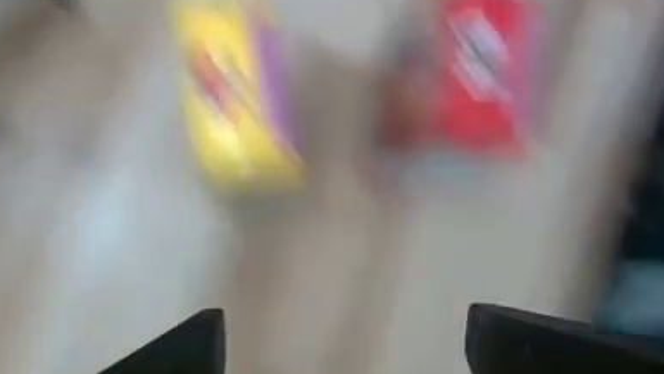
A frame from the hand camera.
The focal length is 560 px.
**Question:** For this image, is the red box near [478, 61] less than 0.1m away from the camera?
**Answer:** no

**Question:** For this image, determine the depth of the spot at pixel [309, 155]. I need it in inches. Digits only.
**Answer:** 14.1

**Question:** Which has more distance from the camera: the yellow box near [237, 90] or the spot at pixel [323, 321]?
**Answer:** spot at pixel [323, 321]

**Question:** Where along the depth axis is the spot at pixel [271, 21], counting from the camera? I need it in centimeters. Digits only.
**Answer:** 36.1

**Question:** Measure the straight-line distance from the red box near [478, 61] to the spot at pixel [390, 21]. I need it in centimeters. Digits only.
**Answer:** 14.9

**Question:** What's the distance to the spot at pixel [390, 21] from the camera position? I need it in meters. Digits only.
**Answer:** 0.379

